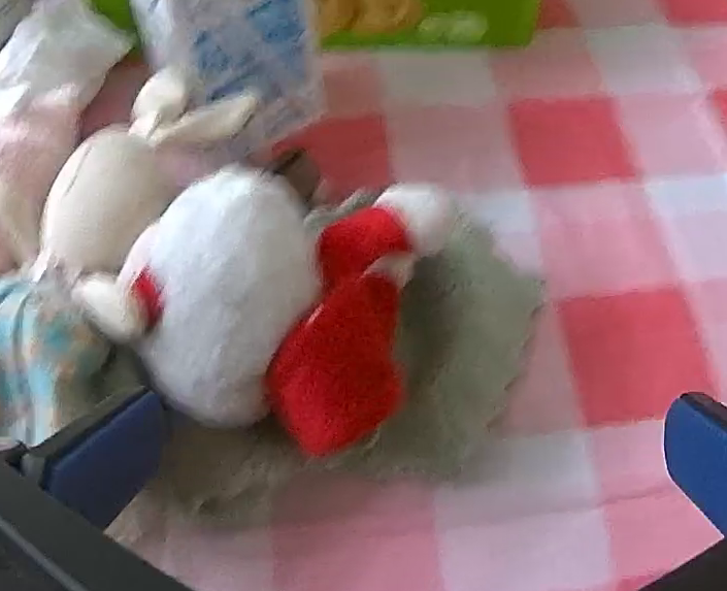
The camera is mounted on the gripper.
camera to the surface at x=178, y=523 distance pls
Around 252 mm.
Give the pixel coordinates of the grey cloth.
x=460, y=360
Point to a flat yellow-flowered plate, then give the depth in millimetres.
This image doesn't seem to have a flat yellow-flowered plate in it.
